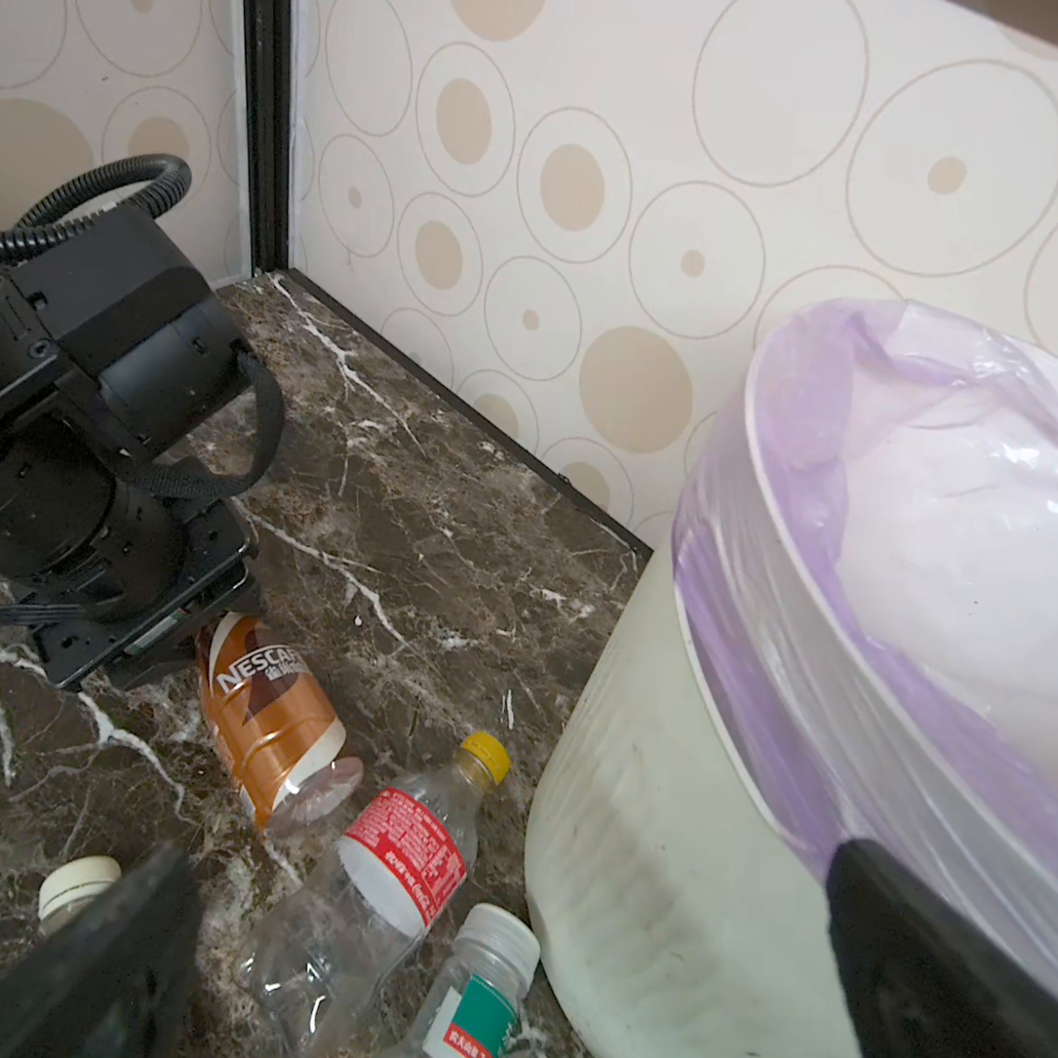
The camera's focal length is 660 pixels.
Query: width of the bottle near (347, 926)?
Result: 5.6 centimetres
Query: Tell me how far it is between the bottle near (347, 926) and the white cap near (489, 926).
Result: 6.7 centimetres
